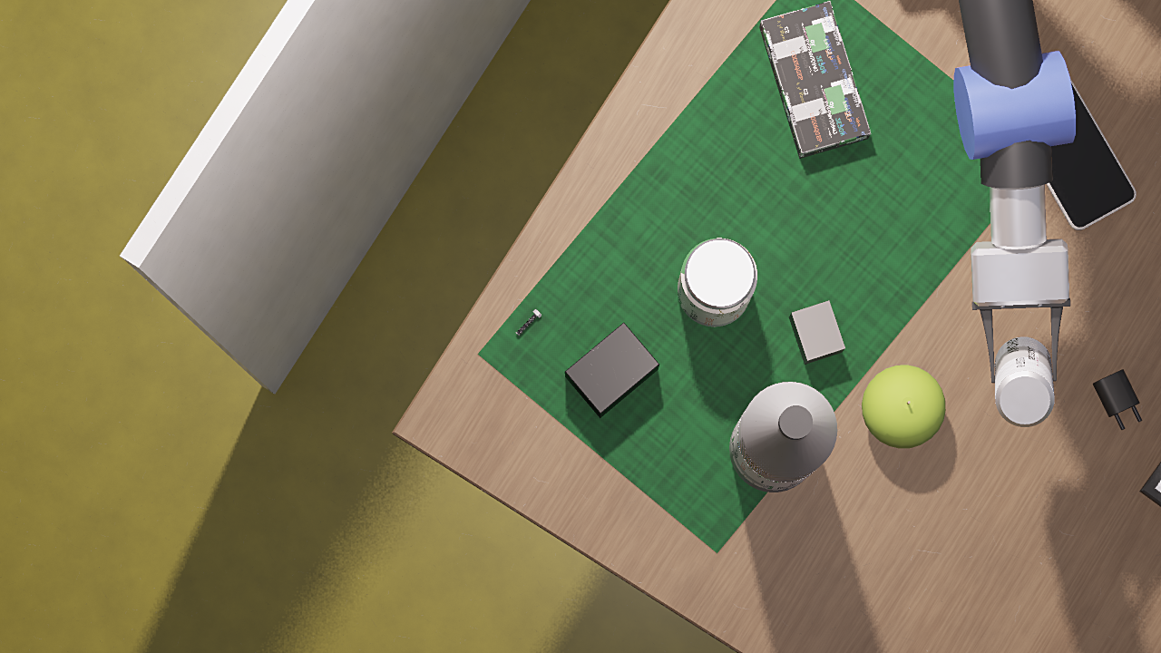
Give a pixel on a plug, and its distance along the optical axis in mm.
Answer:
(1117, 395), 2908 mm

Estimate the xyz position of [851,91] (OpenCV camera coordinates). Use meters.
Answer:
(0.272, -0.237, 2.935)

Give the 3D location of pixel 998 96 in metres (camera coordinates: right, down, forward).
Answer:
(0.372, -0.205, 2.600)

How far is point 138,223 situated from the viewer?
3760mm

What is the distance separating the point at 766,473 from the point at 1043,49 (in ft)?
1.89

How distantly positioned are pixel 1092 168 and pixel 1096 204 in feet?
0.12

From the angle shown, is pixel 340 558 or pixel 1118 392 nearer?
pixel 1118 392

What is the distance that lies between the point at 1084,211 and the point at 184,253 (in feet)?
2.98

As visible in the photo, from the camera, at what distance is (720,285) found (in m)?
2.81

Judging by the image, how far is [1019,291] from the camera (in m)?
2.66

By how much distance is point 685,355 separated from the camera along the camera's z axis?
2.94 meters

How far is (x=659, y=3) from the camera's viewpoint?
3795 millimetres

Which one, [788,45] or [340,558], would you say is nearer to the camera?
[788,45]

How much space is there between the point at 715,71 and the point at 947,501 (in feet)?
1.62

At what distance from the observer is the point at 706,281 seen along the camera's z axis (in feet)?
9.22

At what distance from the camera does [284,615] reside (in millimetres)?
3701

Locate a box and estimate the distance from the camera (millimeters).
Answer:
(611,370), 2881 millimeters

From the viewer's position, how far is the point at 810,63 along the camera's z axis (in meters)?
2.94

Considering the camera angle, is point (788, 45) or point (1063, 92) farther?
point (788, 45)
